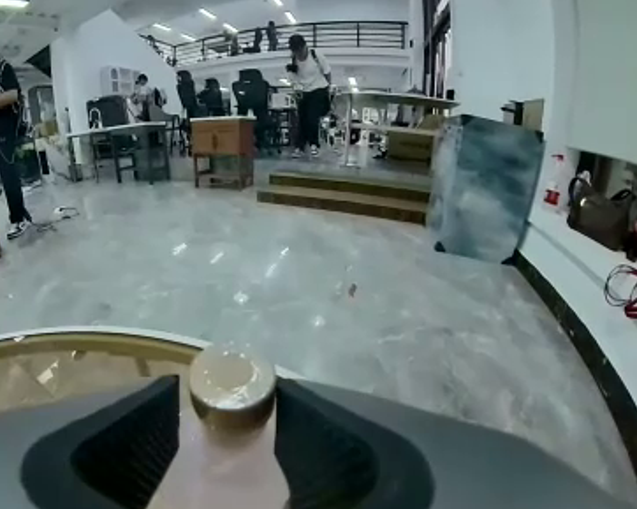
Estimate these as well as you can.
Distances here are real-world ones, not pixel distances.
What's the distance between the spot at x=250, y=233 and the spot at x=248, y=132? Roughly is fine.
Around 1.5 m.
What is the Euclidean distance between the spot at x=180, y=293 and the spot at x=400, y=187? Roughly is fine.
Around 2.1 m.
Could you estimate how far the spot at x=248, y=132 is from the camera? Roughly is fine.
Around 2.6 m.
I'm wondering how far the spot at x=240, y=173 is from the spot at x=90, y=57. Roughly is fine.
Around 3.8 m.
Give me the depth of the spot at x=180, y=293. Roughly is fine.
Around 1.0 m.
